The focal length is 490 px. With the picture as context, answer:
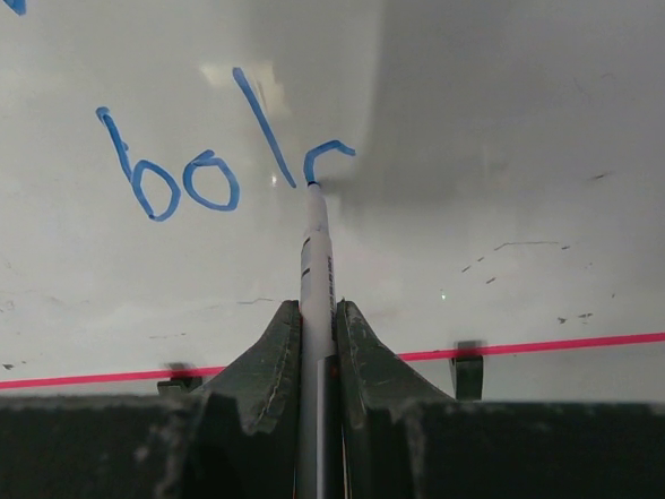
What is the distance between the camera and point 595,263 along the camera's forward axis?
207 millimetres

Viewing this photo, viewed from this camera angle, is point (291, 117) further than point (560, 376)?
No

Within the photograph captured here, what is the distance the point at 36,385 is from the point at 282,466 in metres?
0.27

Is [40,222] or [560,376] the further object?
[560,376]

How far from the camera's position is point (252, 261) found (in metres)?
0.21

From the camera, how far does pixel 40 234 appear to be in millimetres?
202

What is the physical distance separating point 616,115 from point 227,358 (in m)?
0.20

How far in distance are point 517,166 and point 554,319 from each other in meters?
0.09

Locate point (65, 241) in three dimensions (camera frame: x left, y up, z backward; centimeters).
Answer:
(11.4, 0.3, -20.4)

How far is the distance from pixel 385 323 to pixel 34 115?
16.8 cm

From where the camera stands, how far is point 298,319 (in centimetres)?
12.4

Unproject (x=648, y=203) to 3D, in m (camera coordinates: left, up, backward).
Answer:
(-0.120, 0.018, -0.185)

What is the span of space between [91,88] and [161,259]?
0.254 feet

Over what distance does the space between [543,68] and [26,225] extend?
0.20 meters

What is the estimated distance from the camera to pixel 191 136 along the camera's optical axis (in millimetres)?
170

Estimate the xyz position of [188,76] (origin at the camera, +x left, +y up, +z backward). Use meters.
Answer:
(0.046, 0.055, -0.155)

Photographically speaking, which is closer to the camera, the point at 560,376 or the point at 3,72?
the point at 3,72

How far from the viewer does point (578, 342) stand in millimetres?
243

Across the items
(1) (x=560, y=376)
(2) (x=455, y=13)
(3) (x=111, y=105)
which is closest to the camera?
(2) (x=455, y=13)

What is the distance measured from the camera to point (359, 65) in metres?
0.15

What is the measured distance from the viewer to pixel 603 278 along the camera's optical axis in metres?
0.21

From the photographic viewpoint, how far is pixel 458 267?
210 millimetres

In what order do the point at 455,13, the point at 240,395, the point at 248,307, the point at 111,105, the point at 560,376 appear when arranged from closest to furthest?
1. the point at 240,395
2. the point at 455,13
3. the point at 111,105
4. the point at 248,307
5. the point at 560,376
